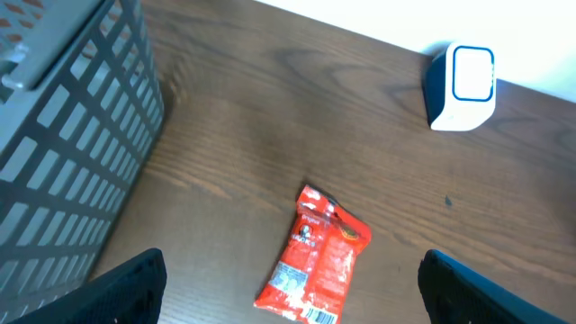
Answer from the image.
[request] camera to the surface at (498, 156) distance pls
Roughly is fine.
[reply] 50 cm
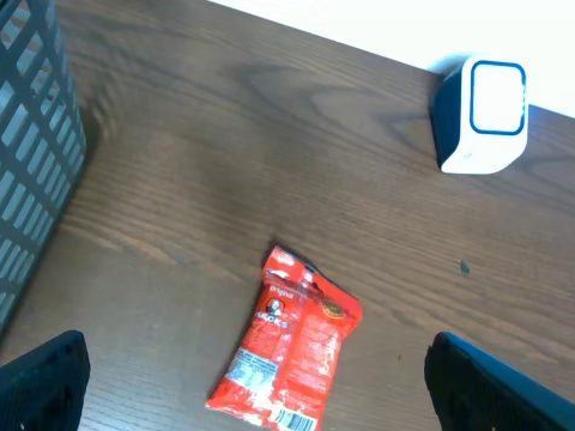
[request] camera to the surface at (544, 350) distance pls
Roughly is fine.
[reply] 48 cm
